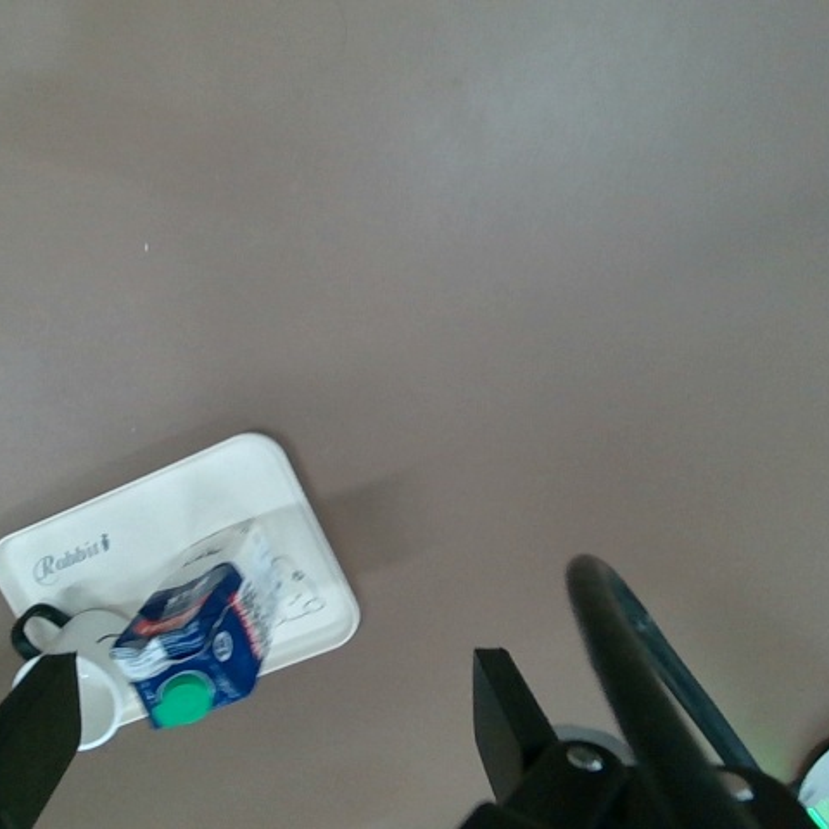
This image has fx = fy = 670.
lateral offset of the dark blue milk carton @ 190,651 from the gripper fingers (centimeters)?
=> left by 6.7 centimetres
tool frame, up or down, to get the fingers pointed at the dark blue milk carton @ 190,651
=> down
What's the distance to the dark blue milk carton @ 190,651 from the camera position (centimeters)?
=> 41.1 centimetres
